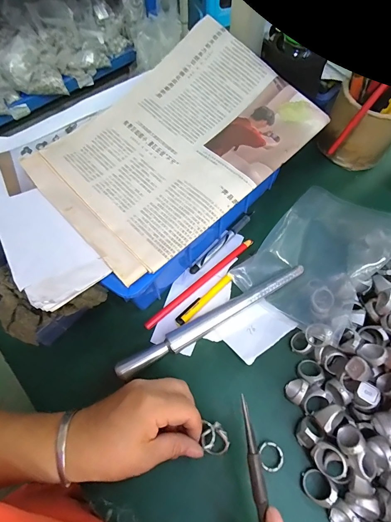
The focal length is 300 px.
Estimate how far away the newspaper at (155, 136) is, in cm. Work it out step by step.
Opposite edges: (72, 227), (267, 65)
True span across the line of sight ≈ 26.9 cm
Span in the image = √((267 - 72)² + (227 - 65)²) = 254 px
Depth = focal length × true span / span in the image = 300 × 26.9 / 254 = 31.8 cm
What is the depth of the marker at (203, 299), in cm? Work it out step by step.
Opposite edges: (178, 324), (230, 275)
True span across the line of sight ≈ 8.4 cm
Span in the image = √((230 - 178)² + (324 - 275)²) = 71 px
Depth = focal length × true span / span in the image = 300 × 8.4 / 71 = 35.5 cm
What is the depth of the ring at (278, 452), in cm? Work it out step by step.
Opposite edges: (270, 441), (270, 473)
True span across the line of sight ≈ 3.0 cm
Span in the image = 473 - 441 = 32 px
Depth = focal length × true span / span in the image = 300 × 3.0 / 32 = 28.1 cm
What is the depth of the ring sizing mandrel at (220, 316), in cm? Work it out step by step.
Opposite edges: (117, 375), (302, 267)
True span across the line of sight ≈ 24.0 cm
Span in the image = √((302 - 117)² + (375 - 267)²) = 214 px
Depth = focal length × true span / span in the image = 300 × 24.0 / 214 = 33.6 cm
